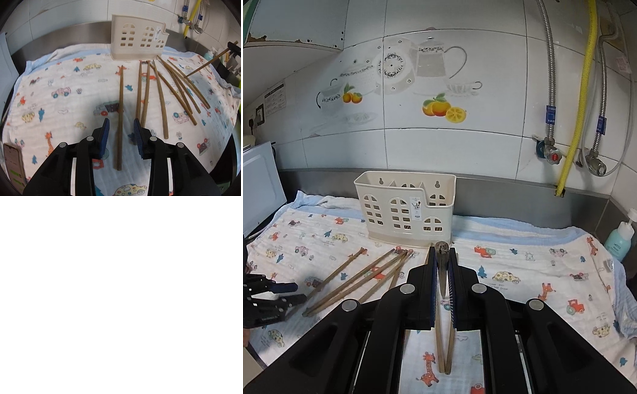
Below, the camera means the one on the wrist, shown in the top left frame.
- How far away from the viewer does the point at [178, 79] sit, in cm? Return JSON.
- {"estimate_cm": 22.9}
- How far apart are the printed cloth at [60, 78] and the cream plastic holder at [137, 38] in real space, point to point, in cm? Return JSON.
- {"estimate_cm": 24.3}
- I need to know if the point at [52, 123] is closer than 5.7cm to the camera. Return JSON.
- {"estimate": false}
